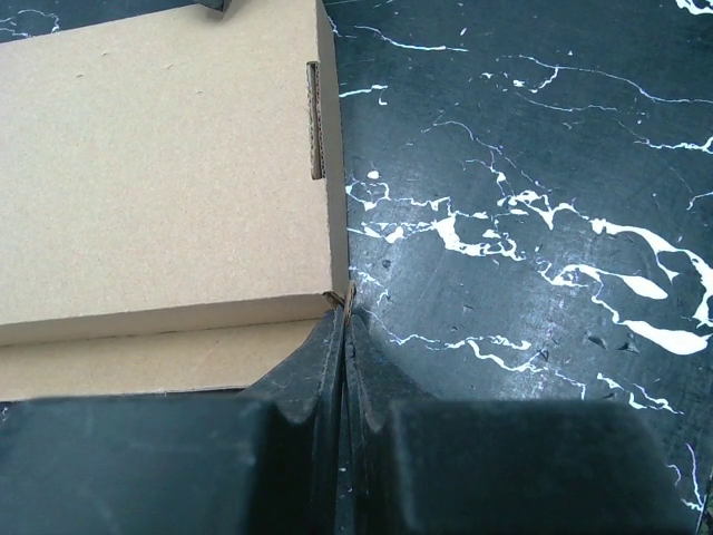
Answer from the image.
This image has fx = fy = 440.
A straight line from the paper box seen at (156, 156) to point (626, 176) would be 18.0 cm long.
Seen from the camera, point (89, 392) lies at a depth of 16.9 cm.
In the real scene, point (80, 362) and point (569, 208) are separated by 20.2 cm, point to point.
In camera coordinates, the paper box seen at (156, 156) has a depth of 16.4 cm.
